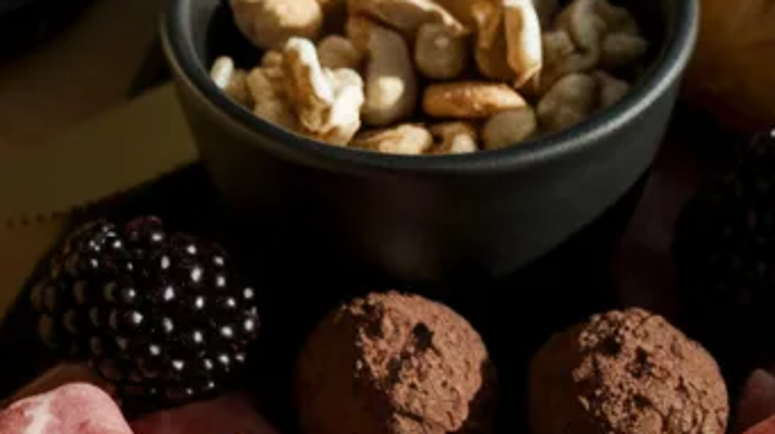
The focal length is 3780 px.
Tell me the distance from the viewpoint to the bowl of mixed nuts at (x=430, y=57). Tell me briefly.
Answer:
26.8 in.
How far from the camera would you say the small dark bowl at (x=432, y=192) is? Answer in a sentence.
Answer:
The depth is 25.4 in.
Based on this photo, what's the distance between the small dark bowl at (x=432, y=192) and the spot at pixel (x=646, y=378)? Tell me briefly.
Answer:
1.9 in
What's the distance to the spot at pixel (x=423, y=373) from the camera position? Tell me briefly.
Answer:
Estimated at 25.3 in.
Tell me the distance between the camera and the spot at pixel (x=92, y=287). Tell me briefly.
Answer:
Around 25.6 in.
